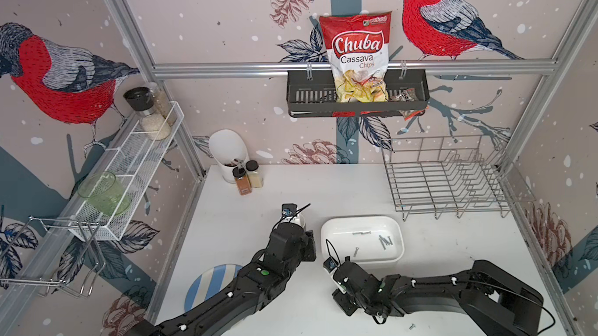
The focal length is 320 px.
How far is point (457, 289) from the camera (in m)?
0.525
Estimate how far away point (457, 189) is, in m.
1.123
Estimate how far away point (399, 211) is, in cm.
108.0
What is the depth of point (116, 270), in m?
0.829
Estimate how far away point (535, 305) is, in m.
0.470
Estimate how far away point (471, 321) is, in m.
0.498
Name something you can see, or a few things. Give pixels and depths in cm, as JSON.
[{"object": "yellow spice bottle", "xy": [252, 165], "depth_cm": 112.5}, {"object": "white utensil holder", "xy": [227, 146], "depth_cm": 113.9}, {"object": "metal dish rack", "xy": [460, 175], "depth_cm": 112.6}, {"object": "orange spice bottle", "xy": [243, 182], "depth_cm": 112.3}]
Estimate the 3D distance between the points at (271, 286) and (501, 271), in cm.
40.6
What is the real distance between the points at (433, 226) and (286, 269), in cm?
60.6
